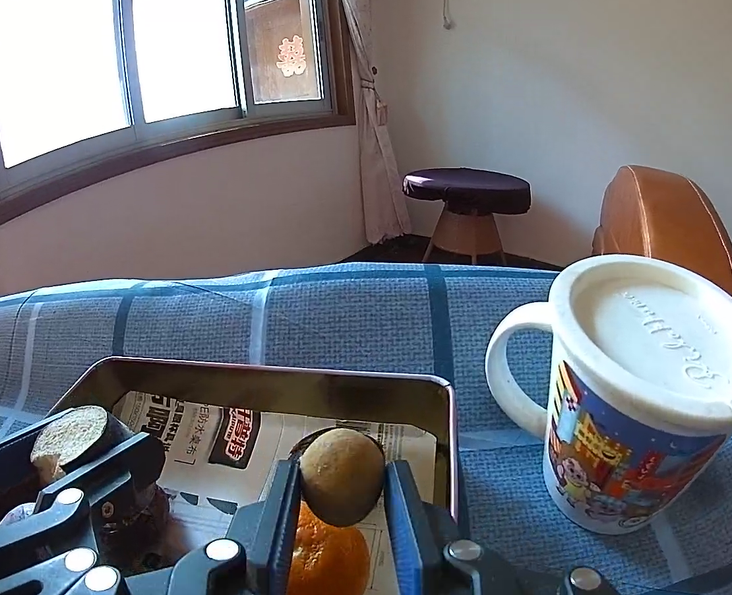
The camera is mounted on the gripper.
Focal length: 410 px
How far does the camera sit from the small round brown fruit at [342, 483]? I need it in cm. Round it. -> It's roughly 10 cm from the lens.
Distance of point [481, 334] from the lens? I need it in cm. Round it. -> Depth: 22 cm.
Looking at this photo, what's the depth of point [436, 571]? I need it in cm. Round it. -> About 7 cm from the camera.
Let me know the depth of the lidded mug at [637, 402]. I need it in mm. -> About 97 mm.
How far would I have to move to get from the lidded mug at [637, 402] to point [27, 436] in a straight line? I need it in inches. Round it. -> approx 8 in
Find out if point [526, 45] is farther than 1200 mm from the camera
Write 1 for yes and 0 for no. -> 1
